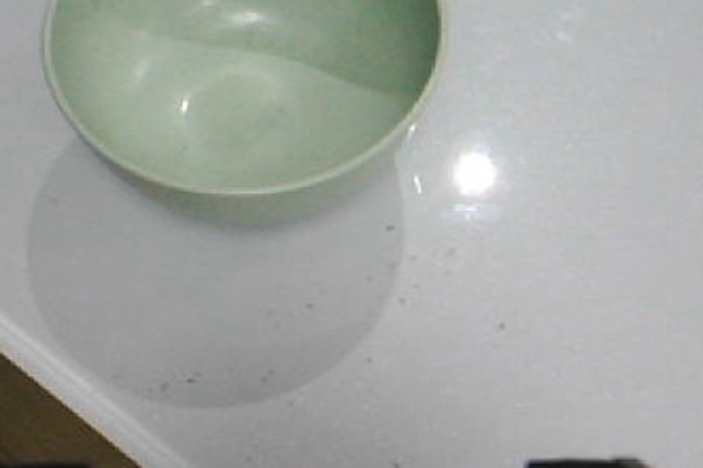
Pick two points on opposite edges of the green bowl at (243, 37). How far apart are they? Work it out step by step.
Physical size ≈ 12.8 cm
Edges: (45, 39), (440, 39)
Size in pixels = 440 − 45 = 395 px
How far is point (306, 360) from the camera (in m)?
0.35
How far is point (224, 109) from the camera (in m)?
0.39
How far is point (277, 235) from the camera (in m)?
0.37
